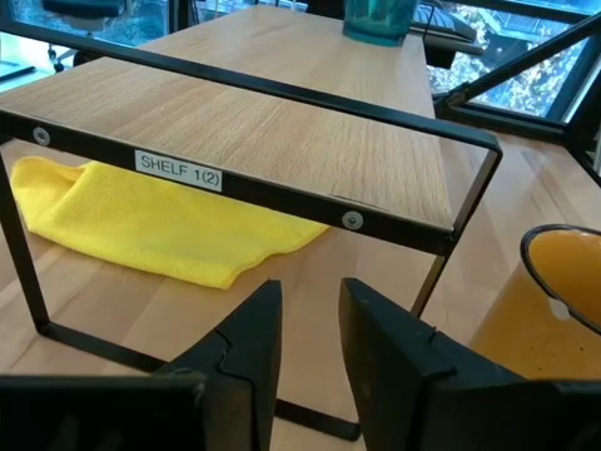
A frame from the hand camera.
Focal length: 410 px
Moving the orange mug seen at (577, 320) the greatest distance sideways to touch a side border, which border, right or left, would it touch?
Left
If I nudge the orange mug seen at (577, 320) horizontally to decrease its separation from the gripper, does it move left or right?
Left
